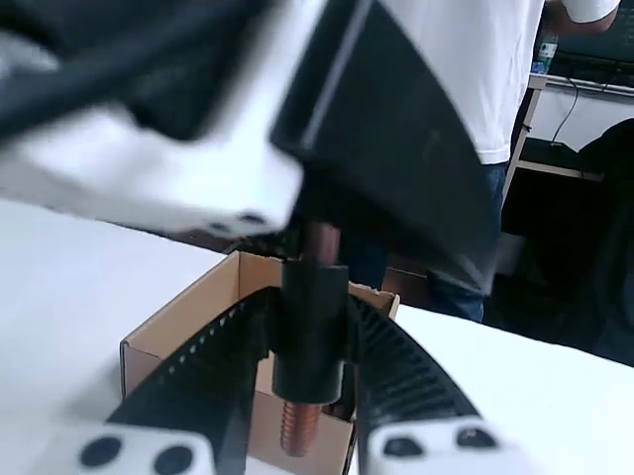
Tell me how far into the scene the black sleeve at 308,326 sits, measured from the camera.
I'd estimate 128 millimetres.
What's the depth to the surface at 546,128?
Around 1851 millimetres.
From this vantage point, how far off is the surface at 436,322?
It's roughly 452 millimetres from the lens.
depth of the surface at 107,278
Approximately 434 millimetres.
